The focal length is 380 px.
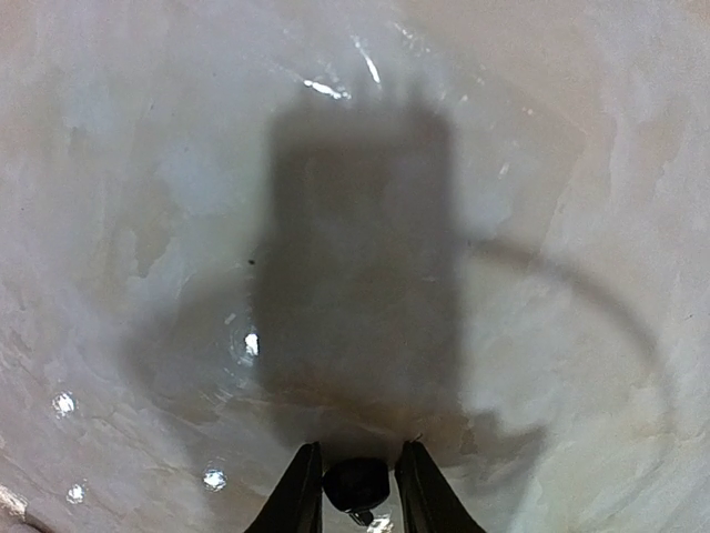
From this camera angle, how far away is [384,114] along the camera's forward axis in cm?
7.0

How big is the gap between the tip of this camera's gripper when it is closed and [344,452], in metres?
0.005

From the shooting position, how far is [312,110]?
0.070 meters

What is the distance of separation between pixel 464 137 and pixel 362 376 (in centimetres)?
5.8

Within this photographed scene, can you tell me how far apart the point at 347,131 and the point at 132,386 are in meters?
0.087

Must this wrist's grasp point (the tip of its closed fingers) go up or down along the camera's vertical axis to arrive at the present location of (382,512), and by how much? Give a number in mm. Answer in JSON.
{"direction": "down", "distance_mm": 26}

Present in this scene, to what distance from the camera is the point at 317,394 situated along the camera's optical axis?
88 millimetres

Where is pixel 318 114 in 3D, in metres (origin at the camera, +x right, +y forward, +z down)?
(-0.007, 0.070, -0.029)

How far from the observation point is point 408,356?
0.085 m

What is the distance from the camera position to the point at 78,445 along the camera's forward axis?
98 mm

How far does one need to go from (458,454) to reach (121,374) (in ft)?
0.318

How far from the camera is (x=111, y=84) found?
66mm

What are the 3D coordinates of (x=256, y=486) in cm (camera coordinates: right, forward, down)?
(-3.0, 9.9, 6.7)

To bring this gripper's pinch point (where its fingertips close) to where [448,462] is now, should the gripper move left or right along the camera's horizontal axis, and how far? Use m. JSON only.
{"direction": "right", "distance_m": 0.025}

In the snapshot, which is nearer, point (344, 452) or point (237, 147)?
point (237, 147)

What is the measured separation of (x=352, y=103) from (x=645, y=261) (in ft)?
0.271

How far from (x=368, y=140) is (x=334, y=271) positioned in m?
0.028

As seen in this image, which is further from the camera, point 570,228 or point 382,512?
point 382,512

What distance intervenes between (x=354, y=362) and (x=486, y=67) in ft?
0.232

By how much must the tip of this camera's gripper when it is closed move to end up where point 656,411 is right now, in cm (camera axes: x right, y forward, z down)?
(10.2, 0.2, -0.3)

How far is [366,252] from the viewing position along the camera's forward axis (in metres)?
0.078

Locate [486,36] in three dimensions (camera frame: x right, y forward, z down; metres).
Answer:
(0.027, 0.065, -0.047)

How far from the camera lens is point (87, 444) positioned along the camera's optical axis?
0.097m

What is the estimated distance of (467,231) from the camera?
7.7 cm

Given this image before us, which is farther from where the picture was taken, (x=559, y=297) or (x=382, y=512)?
(x=382, y=512)
